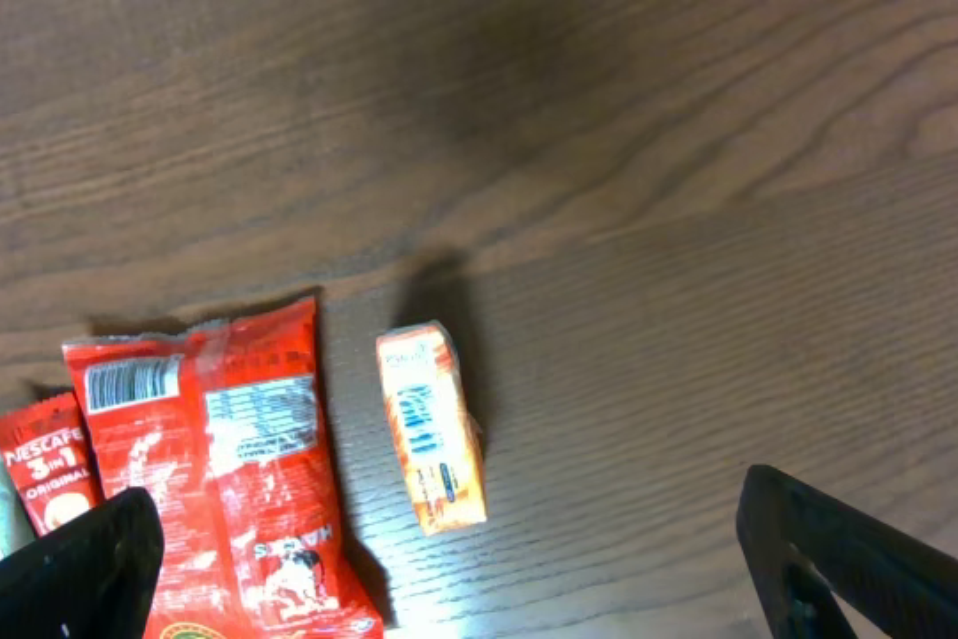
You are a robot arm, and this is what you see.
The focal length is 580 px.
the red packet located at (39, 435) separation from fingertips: 23.2 centimetres.
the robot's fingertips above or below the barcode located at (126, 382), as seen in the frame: Below.
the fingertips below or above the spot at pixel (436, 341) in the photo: Below.
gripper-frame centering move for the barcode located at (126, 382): 12.8 centimetres to the left; 5.2 centimetres down.
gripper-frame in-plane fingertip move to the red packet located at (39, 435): 17.3 centimetres to the left; 8.0 centimetres down.
